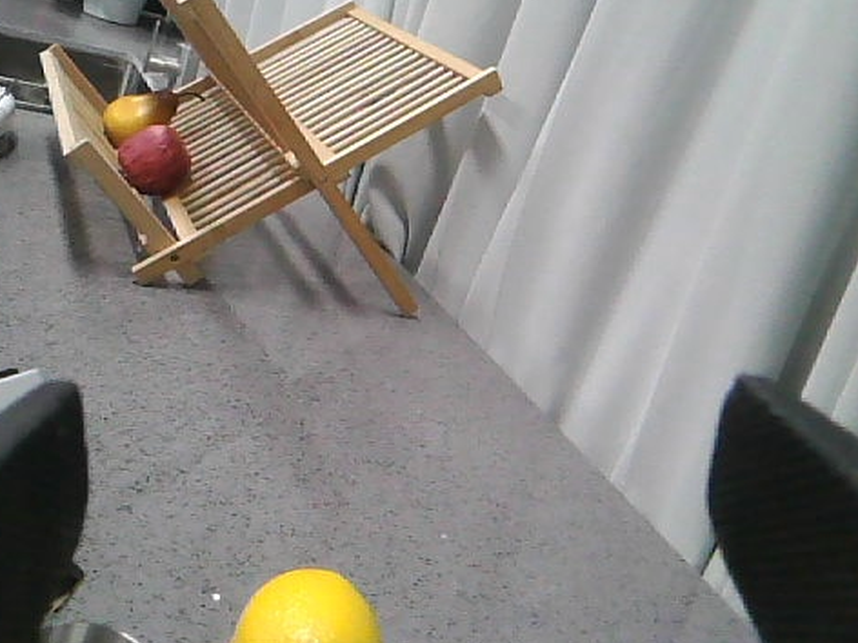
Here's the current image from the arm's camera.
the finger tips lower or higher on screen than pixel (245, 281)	lower
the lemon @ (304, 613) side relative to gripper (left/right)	left
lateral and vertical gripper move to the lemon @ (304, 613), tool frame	left by 4.4 centimeters / down by 22.4 centimeters
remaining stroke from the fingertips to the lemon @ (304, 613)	19.3 centimeters
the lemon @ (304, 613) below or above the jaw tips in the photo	below
